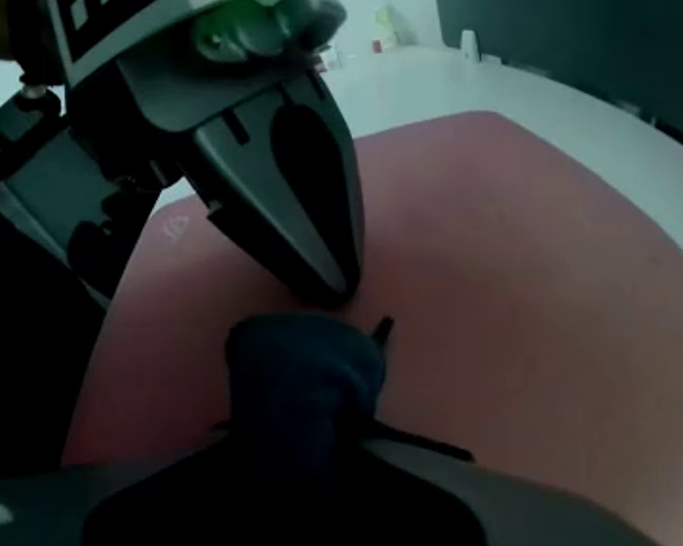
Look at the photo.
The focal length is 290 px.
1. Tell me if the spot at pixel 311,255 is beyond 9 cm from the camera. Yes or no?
Yes
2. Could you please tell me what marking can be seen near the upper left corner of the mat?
There is a small, pale, curly emblem there.
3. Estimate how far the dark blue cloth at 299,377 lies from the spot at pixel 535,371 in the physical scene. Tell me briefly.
roughly 9.7 cm
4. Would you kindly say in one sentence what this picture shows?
It shows a robot gripper reaching over a pinkish mat, close to a dark blue, soft-looking item near the camera's own gripper.
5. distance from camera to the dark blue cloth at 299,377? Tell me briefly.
Roughly 9.2 cm from the viewpoint.
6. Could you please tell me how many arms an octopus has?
Eight arms.
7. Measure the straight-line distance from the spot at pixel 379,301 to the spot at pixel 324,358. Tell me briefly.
About 5.9 cm, straight-line.
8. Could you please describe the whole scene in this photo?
A robot gripper with a pointed, dark-and-grey tip reaches down from the upper left over a pinkish mat on a white surface. A soft-looking, dark blue item sits in front of the camera, near the dark jaws at the bottom edge. A few small items are in the background, and the lighting is rather dim.
